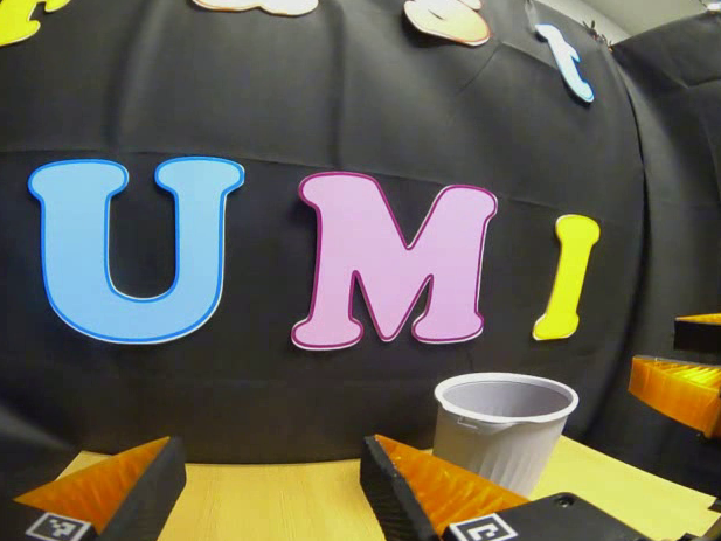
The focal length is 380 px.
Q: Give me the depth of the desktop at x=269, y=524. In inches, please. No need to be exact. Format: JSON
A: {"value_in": 19}
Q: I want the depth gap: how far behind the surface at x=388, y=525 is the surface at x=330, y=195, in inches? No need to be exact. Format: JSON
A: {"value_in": 19}
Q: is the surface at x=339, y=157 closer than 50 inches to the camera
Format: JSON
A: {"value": true}
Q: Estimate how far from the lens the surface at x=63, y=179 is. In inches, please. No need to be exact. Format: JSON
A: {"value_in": 17}
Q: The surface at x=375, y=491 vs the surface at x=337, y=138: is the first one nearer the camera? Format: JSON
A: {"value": true}
